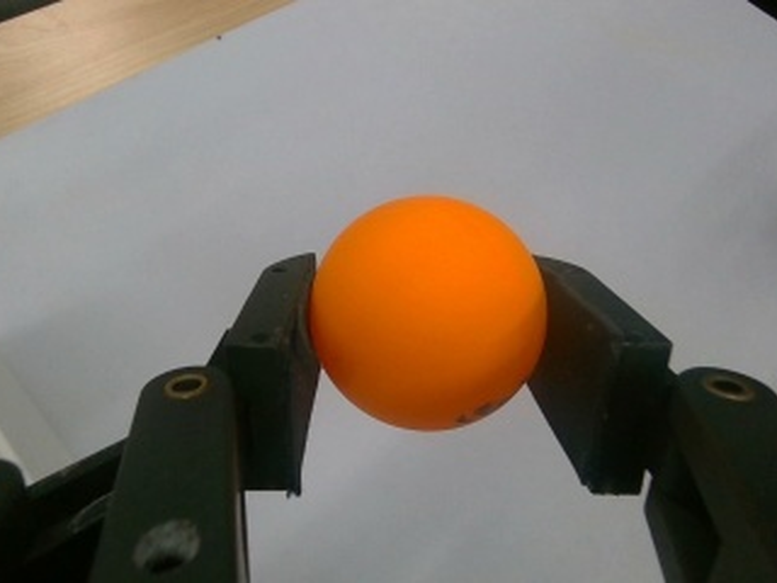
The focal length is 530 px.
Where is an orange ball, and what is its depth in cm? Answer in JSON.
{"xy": [428, 290], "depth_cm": 8.4}
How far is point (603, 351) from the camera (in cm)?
7.6
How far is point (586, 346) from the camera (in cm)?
8.2
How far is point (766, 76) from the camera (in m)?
0.40
